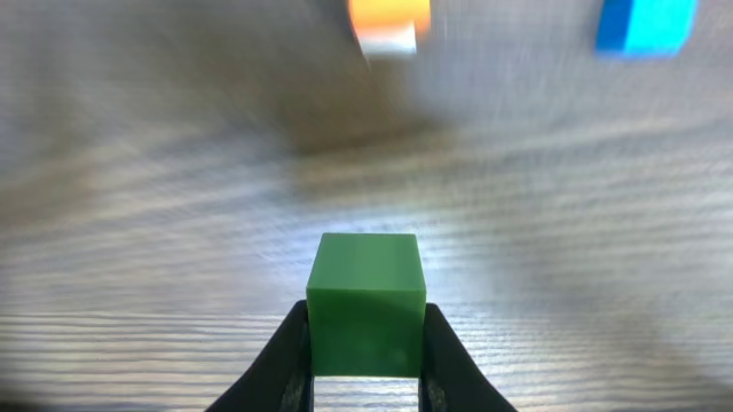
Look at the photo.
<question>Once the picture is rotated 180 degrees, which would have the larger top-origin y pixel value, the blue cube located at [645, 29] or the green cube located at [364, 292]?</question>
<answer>The blue cube</answer>
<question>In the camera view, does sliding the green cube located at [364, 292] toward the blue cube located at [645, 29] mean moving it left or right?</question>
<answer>Right</answer>
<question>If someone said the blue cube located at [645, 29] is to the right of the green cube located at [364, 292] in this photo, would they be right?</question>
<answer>Yes</answer>
